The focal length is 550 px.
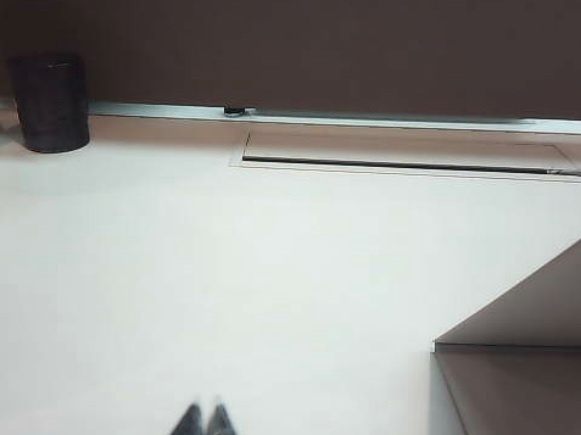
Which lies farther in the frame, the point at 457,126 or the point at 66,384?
the point at 457,126

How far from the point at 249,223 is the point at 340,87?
1.015ft

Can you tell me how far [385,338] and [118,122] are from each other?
51.6 cm

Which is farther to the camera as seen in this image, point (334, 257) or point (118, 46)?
point (118, 46)

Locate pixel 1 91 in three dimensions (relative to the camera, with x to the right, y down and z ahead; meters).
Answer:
(-0.408, -0.177, 0.759)

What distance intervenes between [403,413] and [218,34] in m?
0.537

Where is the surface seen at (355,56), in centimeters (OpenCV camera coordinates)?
(8.2, -20.6, 70.7)

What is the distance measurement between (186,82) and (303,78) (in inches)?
6.21

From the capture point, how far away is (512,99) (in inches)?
28.92

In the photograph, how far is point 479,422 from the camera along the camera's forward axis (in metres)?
0.309

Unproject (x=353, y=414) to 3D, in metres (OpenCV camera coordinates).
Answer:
(0.035, 0.109, 0.311)

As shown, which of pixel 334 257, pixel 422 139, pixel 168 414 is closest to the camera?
pixel 168 414

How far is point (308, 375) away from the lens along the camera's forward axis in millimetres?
335

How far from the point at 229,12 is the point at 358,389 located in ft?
1.691

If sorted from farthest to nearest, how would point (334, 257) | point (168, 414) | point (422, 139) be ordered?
point (422, 139) > point (334, 257) > point (168, 414)

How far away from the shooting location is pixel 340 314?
38.8 cm

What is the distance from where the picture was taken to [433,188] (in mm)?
577

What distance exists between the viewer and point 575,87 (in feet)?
2.367

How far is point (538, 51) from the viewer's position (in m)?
0.698

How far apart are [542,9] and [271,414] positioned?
1.950ft

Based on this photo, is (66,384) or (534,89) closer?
(66,384)

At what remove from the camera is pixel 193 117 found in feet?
2.502

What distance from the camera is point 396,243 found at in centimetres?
47.7
